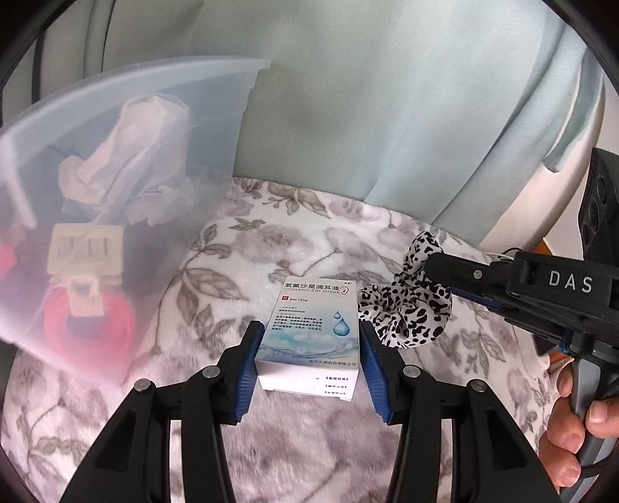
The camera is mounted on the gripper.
distance the floral blanket @ (271, 248) to the translucent plastic bin @ (116, 194): 161 mm
depth at the scrunchie @ (406, 310): 150 mm
more distant: pixel (234, 67) or the floral blanket @ (271, 248): The floral blanket @ (271, 248)
the translucent plastic bin @ (116, 194) range from camera: 79 mm
range delta pixel (358, 241) minus pixel (247, 433): 148 mm
pixel (291, 313) distance from lens: 123 mm
pixel (325, 364) distance from viewpoint: 97 mm
pixel (485, 200) depth value: 259 mm
